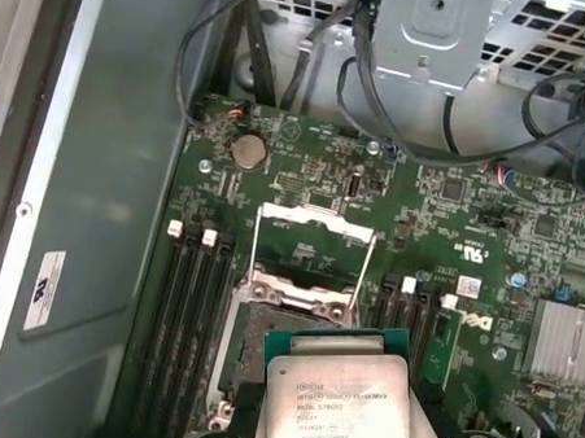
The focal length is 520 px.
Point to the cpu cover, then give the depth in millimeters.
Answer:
(343,227), 304 millimeters

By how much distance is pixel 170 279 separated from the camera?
0.306 metres

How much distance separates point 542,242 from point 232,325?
0.188 m

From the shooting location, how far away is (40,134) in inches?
6.37

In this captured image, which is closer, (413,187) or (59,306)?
(59,306)

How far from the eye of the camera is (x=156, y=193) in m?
0.296

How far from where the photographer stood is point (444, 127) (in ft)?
1.008

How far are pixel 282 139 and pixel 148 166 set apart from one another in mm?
81

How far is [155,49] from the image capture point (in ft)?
0.792

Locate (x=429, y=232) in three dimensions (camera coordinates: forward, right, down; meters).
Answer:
(0.302, 0.081, 0.008)

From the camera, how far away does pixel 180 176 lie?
0.311 meters

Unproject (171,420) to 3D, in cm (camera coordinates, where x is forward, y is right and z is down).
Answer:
(30.4, -7.0, 11.7)

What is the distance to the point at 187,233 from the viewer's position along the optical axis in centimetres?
29.7

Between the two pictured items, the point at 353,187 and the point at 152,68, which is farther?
the point at 353,187

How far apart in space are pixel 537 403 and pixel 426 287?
94 millimetres

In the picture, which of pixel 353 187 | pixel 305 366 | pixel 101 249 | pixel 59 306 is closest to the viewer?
pixel 305 366

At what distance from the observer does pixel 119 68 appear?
0.690ft

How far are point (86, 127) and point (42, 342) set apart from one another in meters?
0.088
